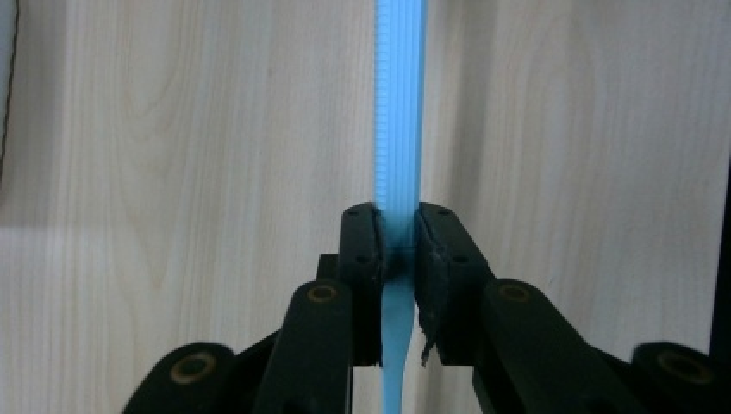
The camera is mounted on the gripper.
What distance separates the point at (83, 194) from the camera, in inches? 7.8 in.
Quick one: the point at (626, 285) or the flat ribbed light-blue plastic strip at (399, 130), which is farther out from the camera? The point at (626, 285).
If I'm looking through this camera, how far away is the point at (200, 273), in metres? 0.185 m.
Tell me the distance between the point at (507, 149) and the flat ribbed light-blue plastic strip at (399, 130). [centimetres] 8.8 cm.
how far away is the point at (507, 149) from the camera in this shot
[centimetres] 15.6 cm.
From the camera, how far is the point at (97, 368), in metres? 0.198 m.
